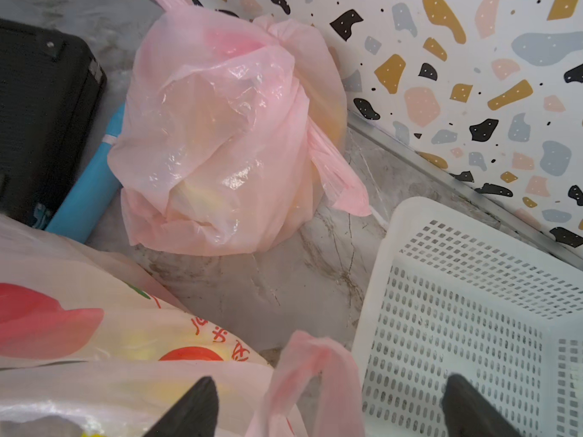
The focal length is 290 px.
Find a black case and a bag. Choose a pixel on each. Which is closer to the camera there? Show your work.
Black case: at (16, 78), depth: about 28.3 cm
Bag: at (226, 158), depth: about 23.5 cm
Depths: 23.5 < 28.3
Closer to the camera: bag
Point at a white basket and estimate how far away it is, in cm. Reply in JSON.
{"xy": [475, 307], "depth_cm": 40.0}
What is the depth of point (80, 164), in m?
0.326
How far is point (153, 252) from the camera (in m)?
0.326
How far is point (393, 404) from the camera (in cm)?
33.8
